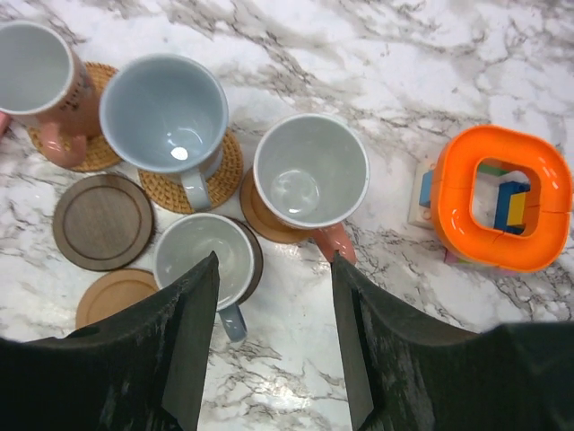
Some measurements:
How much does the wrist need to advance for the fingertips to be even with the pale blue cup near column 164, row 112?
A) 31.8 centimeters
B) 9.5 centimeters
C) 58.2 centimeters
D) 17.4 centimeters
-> D)
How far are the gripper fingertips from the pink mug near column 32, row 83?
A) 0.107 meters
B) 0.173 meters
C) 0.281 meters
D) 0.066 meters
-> C)
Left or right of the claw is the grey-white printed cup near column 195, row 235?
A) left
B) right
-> A)
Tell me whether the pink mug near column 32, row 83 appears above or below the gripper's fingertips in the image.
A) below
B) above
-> B)
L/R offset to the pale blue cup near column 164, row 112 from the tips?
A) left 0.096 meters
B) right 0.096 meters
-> A)
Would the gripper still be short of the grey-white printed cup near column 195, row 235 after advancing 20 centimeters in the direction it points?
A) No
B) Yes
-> A)
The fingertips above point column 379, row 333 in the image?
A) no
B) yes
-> B)
